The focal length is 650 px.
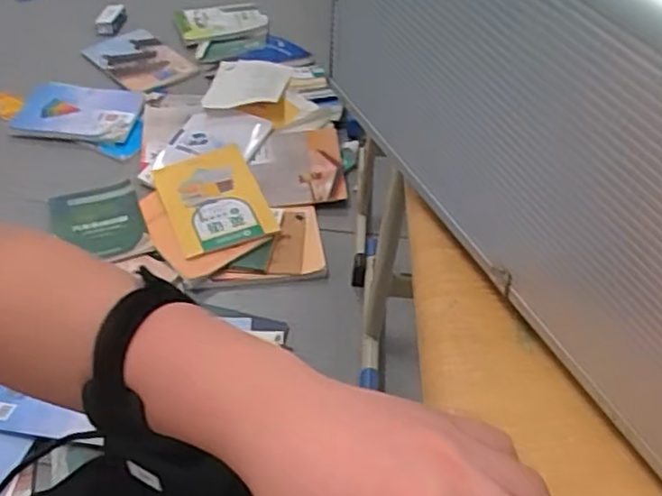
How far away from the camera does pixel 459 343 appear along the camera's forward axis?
1.240 ft

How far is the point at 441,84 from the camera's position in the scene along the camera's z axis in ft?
2.352

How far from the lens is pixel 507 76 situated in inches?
26.68

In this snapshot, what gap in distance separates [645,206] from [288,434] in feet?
0.773

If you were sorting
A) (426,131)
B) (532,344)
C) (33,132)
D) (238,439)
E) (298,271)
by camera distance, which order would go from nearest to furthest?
(238,439) → (532,344) → (426,131) → (298,271) → (33,132)

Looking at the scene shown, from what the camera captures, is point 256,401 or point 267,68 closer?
point 256,401

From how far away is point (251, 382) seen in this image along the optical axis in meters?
0.277

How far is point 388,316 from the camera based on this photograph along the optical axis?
1.105 metres

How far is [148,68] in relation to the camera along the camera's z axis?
164.9 centimetres

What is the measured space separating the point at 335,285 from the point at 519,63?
0.702 m

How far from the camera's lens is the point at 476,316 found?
1.285 ft

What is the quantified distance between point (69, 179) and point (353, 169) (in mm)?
620

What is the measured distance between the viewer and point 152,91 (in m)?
1.542

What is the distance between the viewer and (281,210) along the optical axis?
1.378 meters

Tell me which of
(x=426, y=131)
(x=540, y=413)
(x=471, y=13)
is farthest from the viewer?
(x=426, y=131)

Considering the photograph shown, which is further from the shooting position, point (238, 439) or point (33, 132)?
point (33, 132)

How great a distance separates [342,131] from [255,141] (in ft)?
0.712

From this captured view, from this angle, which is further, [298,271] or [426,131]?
[298,271]

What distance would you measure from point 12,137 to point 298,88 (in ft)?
2.098

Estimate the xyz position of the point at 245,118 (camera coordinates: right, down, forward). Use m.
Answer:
(-0.191, -0.291, 1.470)

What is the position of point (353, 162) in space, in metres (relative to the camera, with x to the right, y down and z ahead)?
(0.054, -0.201, 1.546)

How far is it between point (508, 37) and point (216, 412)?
47.5cm

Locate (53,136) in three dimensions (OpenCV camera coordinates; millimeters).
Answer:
(-603, -242, 1422)
